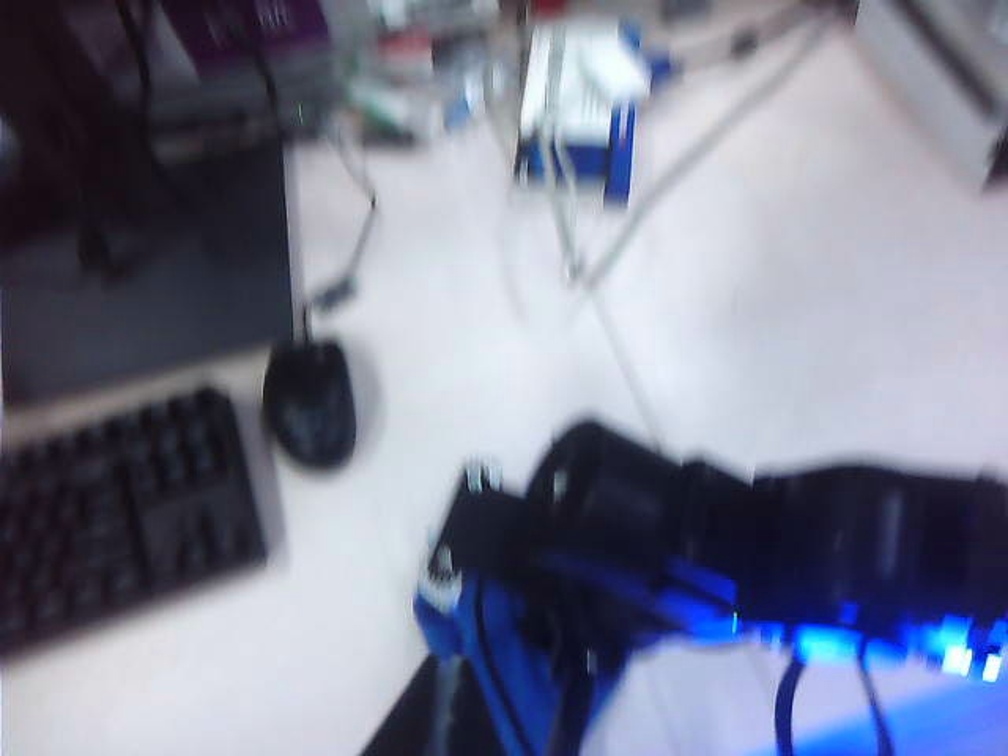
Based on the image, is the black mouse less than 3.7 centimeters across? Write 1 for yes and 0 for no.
0
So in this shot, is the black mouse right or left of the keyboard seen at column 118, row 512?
Right.
